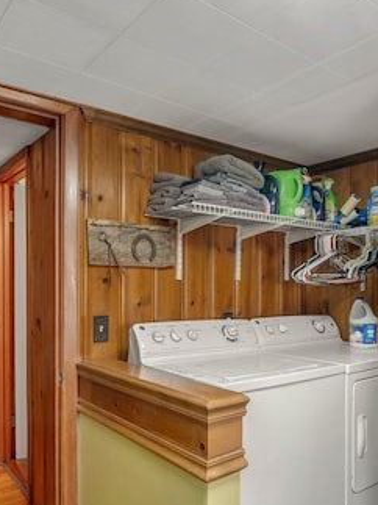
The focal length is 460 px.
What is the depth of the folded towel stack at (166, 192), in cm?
212.5
